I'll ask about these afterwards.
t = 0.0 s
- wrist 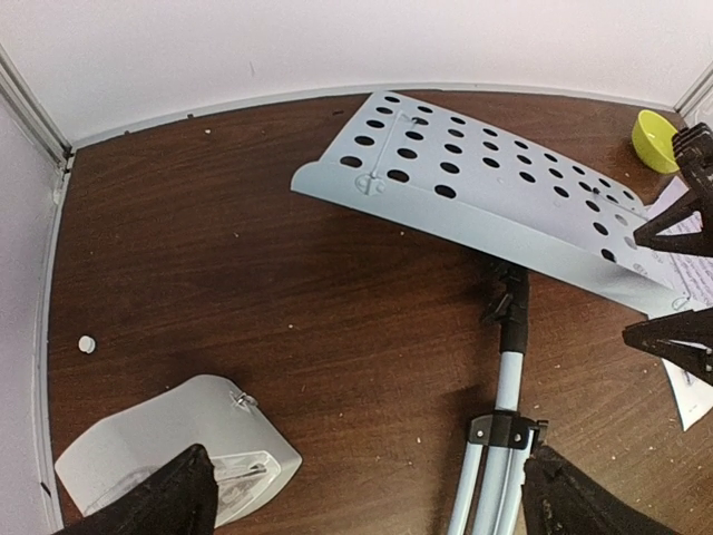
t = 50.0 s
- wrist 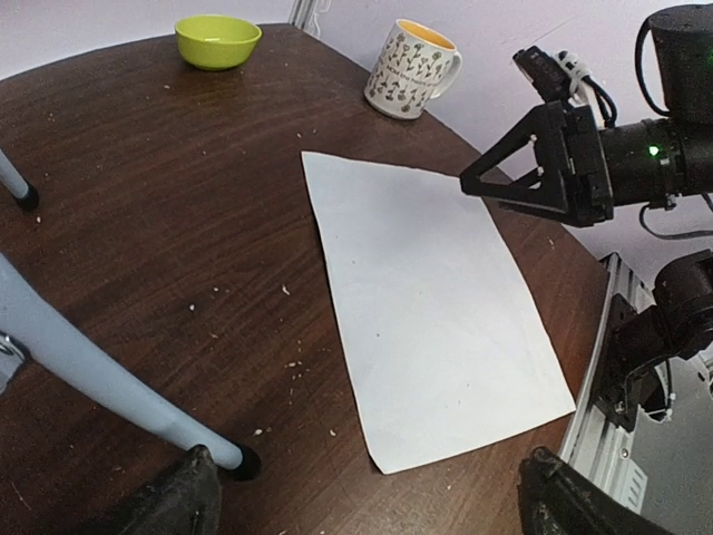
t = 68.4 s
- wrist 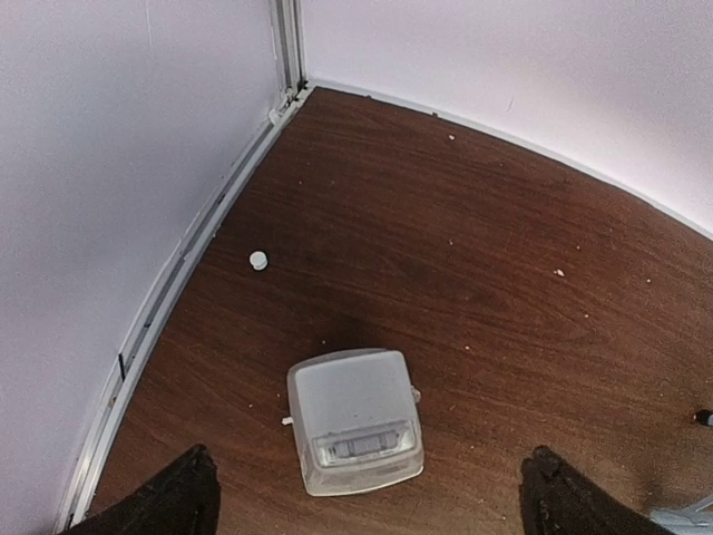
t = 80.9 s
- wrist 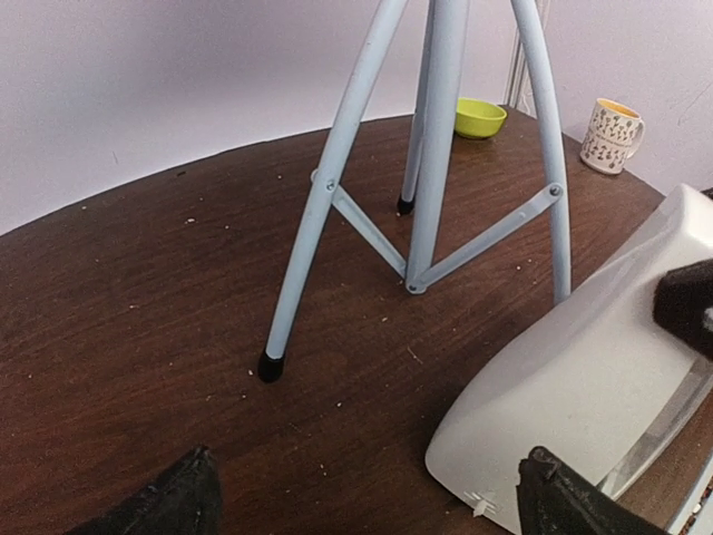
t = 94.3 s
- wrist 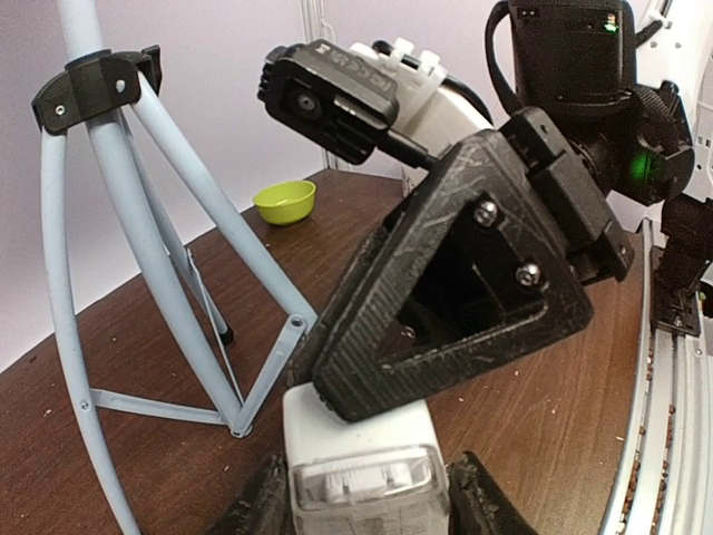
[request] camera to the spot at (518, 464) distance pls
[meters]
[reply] 0.260 meters
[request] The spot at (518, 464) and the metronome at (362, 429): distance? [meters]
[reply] 0.243 meters
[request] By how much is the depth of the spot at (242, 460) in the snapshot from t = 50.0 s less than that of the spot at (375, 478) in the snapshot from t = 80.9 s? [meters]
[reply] 0.058 meters
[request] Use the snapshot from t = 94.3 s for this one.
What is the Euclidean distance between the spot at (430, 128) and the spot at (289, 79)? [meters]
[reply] 0.054 meters
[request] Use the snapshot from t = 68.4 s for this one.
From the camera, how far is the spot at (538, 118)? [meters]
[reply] 0.432 meters
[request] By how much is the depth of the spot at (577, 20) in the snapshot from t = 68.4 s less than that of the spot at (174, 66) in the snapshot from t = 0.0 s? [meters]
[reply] 0.072 meters
